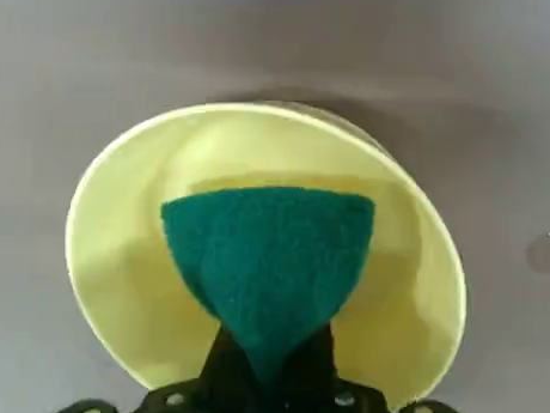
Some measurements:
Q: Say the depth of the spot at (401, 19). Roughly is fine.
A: 14 centimetres
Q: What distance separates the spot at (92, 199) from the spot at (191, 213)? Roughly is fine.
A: 3 centimetres
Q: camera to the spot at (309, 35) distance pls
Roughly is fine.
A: 14 centimetres
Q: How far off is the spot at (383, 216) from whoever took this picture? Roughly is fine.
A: 16 centimetres
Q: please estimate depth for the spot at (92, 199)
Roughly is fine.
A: 14 centimetres
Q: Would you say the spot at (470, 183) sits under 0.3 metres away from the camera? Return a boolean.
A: true
